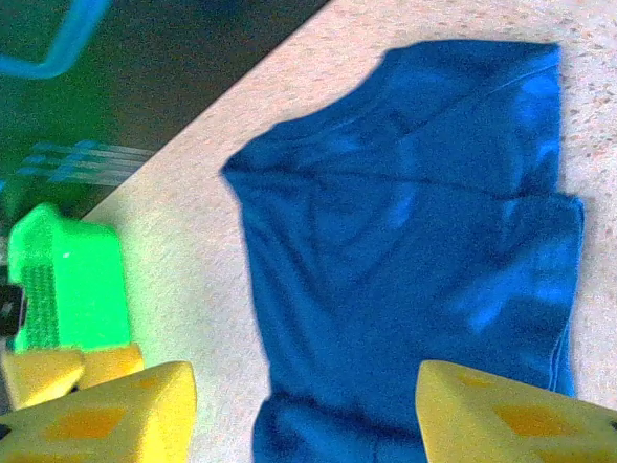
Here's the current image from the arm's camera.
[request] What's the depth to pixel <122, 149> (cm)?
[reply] 48.4 cm.
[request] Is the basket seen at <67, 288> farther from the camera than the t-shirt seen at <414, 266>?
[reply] Yes.
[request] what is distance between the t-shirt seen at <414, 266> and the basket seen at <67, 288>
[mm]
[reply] 424 mm.
